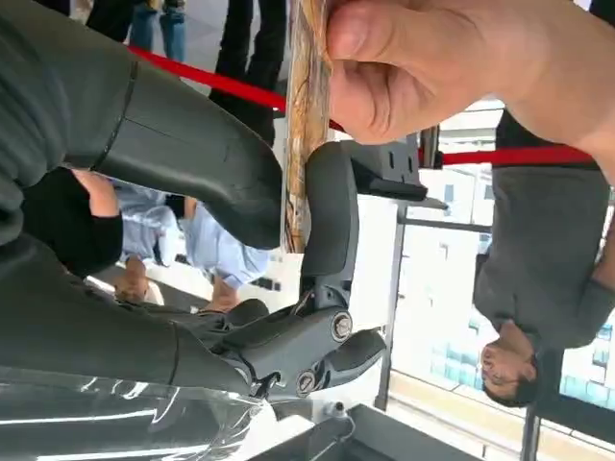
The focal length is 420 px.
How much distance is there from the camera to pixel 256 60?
6.010ft

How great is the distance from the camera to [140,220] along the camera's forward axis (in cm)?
217.6

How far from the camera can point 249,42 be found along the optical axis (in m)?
1.908

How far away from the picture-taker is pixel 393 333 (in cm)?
408.4

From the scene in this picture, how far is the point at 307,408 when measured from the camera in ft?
10.585

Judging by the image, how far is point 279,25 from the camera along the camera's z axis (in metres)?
1.805

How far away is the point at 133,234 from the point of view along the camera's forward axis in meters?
2.247
